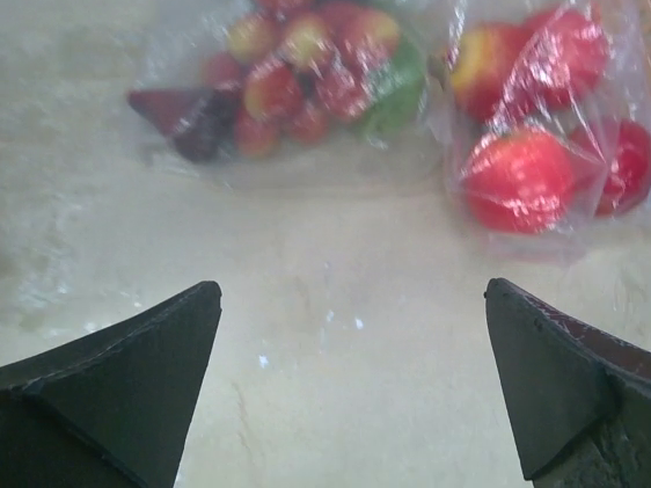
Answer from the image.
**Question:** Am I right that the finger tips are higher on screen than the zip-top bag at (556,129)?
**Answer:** No.

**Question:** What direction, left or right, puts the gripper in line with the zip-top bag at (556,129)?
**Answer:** Should be right.

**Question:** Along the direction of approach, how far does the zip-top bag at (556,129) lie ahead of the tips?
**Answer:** About 17.1 centimetres.

